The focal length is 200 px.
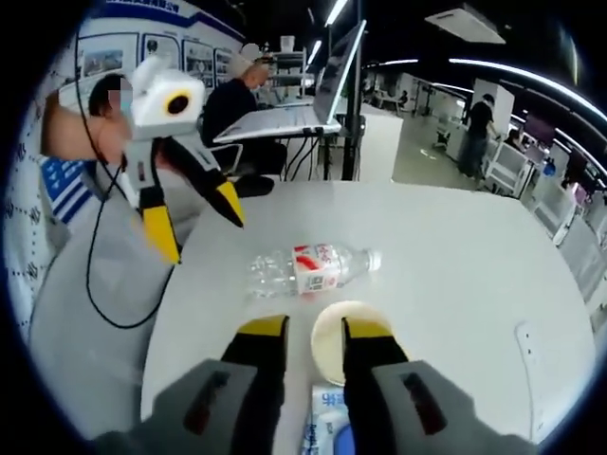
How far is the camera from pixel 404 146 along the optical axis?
127.42 inches

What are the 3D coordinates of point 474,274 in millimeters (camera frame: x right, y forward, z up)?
(297, 267, -81)

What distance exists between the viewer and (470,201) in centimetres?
45.6

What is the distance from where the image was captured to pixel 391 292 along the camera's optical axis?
0.256m

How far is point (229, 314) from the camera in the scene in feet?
0.746

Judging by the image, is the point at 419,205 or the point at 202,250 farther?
the point at 419,205

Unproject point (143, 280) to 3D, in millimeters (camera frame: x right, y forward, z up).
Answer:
(-289, 242, -86)

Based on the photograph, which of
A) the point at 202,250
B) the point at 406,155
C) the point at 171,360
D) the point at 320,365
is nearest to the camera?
the point at 320,365

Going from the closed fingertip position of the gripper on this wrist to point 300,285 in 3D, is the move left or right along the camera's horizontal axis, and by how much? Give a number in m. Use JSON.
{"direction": "left", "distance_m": 0.025}

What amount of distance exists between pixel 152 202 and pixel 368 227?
0.334 metres

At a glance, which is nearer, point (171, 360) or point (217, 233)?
point (171, 360)

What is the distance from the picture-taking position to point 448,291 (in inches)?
9.78

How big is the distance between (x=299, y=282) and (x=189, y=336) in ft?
0.548

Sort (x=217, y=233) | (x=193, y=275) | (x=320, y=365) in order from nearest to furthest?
(x=320, y=365) < (x=193, y=275) < (x=217, y=233)

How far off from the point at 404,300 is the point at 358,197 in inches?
10.10

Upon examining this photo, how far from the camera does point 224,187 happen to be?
0.187m

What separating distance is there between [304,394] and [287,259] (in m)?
0.162

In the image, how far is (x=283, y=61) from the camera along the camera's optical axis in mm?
3142

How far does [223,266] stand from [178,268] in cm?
8.6

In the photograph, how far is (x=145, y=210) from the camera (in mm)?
115

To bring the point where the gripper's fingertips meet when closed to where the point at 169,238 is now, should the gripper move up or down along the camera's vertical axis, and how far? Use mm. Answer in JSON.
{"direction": "up", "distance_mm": 49}

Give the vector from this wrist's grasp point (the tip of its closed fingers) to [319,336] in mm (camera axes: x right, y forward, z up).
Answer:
(-6, 12, -28)

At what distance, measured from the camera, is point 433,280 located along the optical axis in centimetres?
26.8

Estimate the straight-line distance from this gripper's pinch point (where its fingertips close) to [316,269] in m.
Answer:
0.098

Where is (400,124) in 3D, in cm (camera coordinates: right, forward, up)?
(83.1, 154.4, 99.1)

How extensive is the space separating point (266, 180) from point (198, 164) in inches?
10.90
